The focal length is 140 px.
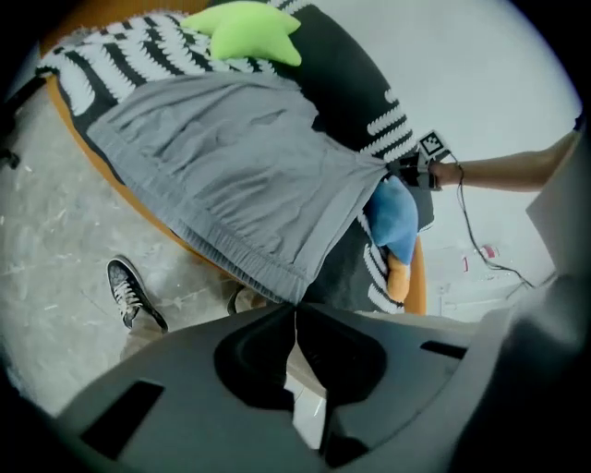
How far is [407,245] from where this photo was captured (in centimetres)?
40.0

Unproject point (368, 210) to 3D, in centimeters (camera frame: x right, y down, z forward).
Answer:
(24.5, -7.8, 42.4)

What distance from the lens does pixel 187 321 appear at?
1.337 feet

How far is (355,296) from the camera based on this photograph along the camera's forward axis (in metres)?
0.327

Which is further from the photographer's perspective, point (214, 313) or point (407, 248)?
point (214, 313)

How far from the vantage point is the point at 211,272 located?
503 mm

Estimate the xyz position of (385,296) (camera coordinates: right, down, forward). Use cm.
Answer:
(36.4, 24.9, 47.2)

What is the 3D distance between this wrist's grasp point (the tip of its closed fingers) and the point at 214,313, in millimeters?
569

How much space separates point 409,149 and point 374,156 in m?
0.162

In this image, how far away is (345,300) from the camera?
0.977 ft

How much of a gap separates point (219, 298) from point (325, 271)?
481mm

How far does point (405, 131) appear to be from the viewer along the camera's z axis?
386 millimetres

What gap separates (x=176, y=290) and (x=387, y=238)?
29.04 inches

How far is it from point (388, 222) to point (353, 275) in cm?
20.3

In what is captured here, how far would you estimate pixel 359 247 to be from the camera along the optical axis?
0.347m

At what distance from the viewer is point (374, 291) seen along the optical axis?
412 millimetres

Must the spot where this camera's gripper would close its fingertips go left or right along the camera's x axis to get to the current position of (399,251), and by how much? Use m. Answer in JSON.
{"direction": "right", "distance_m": 0.358}

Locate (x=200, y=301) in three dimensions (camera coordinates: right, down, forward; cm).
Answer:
(-36.8, 26.8, 45.8)

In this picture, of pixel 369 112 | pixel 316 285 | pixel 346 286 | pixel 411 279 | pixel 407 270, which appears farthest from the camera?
pixel 411 279

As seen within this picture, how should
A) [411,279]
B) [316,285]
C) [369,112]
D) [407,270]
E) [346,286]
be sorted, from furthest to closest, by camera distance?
[411,279], [407,270], [369,112], [346,286], [316,285]

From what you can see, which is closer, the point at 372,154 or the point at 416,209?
the point at 416,209

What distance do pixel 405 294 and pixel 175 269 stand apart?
93.8 cm

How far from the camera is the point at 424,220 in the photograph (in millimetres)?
639

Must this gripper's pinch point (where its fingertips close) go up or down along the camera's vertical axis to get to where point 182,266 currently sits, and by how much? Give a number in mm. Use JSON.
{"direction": "down", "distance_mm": 71}

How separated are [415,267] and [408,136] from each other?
2.122 feet

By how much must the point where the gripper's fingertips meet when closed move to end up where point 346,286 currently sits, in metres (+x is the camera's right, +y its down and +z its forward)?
(0.113, 0.069, 0.189)
